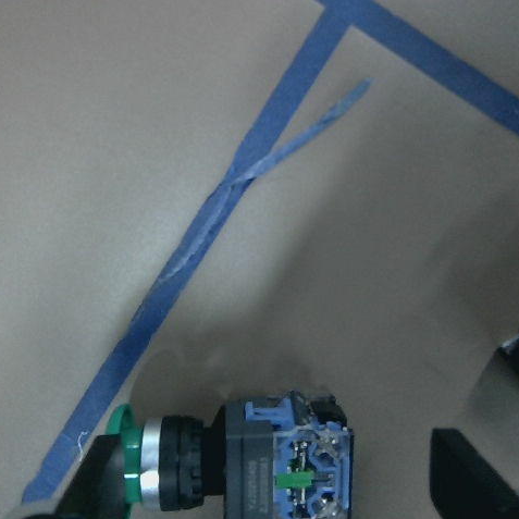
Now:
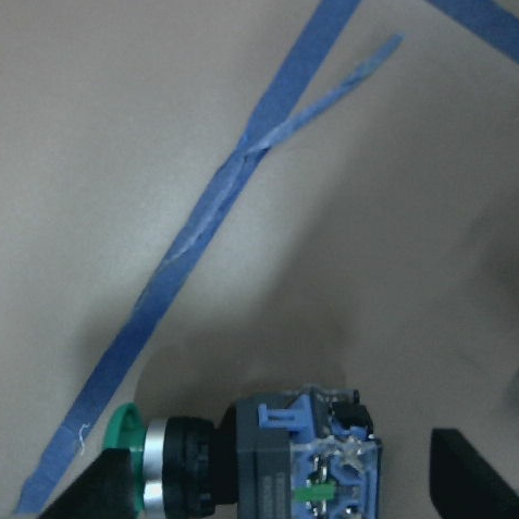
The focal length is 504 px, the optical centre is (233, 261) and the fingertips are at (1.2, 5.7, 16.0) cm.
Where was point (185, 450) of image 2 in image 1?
[180, 441]
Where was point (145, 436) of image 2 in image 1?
[142, 432]
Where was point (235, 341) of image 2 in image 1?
[224, 351]
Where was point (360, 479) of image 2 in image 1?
[335, 466]
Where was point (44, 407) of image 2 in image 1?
[45, 416]
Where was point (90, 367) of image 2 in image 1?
[90, 377]
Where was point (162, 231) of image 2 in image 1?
[157, 252]
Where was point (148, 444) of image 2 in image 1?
[145, 439]
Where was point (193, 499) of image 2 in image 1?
[185, 485]
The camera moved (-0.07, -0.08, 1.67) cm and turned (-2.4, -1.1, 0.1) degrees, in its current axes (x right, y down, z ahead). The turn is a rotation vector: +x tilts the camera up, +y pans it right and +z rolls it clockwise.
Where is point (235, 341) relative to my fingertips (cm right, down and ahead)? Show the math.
Same point in image 1: (224, 351)
Lens distortion: small, but the parallax is too slight for a reliable depth
Depth by eye: about 16.5 cm
Right of the camera = (x - centre x) * depth / focal length = (235 - 233) * 16.5 / 504 = 0.1 cm
Down from the camera = (y - centre y) * depth / focal length = (341 - 261) * 16.5 / 504 = 2.6 cm
Offset = (right, down, depth) - fingertips = (0.1, 2.6, 16.5) - (1.2, 5.7, 16.0) = (-1.1, -3.1, 0.5) cm
Between the fingers? no
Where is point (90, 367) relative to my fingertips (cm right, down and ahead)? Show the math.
Same point in image 1: (90, 377)
Lens distortion: small, but the parallax is too slight for a reliable depth
Depth by eye: about 16.9 cm
Right of the camera = (x - centre x) * depth / focal length = (90 - 233) * 16.9 / 504 = -4.8 cm
Down from the camera = (y - centre y) * depth / focal length = (367 - 261) * 16.9 / 504 = 3.6 cm
Offset = (right, down, depth) - fingertips = (-4.8, 3.6, 16.9) - (1.2, 5.7, 16.0) = (-6.0, -2.1, 0.9) cm
Between the fingers? no
